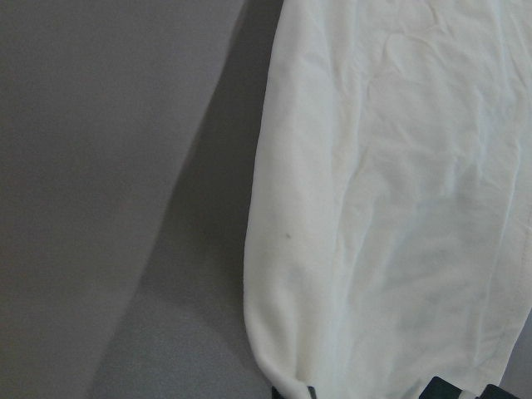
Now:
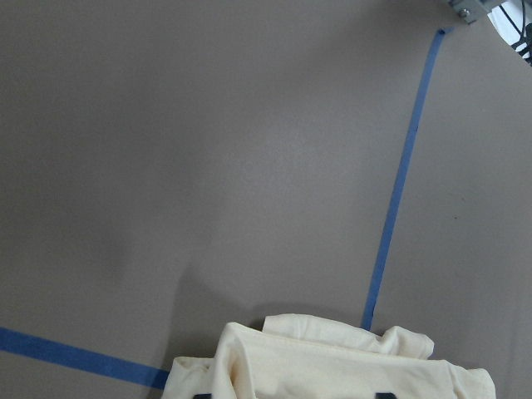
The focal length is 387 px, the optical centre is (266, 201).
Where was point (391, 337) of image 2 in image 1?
out of view
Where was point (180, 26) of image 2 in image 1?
out of view
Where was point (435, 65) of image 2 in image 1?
out of view
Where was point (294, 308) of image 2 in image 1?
out of view
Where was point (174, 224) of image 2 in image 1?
out of view
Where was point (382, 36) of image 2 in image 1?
out of view
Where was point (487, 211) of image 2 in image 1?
out of view
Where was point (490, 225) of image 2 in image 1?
out of view
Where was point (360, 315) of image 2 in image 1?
out of view
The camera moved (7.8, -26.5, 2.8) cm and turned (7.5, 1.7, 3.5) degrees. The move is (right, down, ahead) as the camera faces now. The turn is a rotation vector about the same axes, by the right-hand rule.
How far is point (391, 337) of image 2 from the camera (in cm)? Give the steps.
In image 1: out of view, so can't triangulate
Depth ≈ 28.0 cm
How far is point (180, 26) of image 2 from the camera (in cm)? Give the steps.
In image 1: out of view, so can't triangulate
Depth ≈ 24.3 cm
